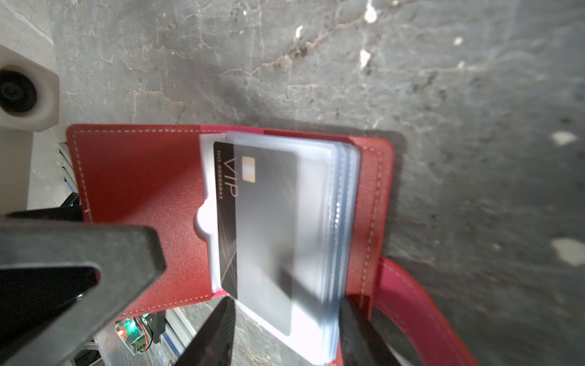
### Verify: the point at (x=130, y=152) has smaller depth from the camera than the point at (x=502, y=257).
No.

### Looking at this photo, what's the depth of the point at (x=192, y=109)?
5.6 in.

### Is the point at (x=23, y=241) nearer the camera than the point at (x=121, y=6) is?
Yes.

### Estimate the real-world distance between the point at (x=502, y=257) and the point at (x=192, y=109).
6.3 in.

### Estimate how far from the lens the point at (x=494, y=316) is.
2.8 in.

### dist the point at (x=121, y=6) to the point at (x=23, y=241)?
7.6 in.

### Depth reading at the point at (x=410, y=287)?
3.1 in.

